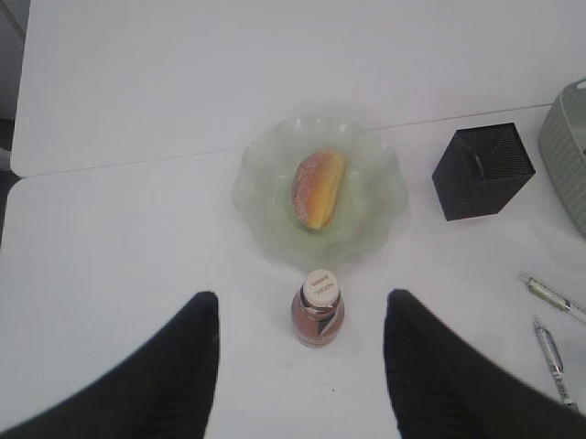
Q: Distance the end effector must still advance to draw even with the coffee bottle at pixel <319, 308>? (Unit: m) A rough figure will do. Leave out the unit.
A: 0.24
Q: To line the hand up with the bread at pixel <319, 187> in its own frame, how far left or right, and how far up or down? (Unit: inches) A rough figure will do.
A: right 1; down 4
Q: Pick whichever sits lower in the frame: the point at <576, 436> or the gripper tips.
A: the point at <576, 436>
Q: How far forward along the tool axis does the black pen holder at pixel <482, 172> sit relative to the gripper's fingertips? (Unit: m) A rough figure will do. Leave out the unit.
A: 0.39
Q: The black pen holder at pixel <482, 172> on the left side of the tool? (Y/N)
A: N
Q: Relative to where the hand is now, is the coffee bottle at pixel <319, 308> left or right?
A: right
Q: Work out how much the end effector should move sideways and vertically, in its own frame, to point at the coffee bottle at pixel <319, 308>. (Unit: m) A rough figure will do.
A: right 0.02; down 0.16
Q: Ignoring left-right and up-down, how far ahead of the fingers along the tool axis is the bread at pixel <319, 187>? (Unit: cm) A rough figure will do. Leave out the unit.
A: 43
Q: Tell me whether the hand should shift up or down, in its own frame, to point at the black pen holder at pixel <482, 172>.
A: down
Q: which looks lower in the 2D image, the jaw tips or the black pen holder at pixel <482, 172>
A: the jaw tips
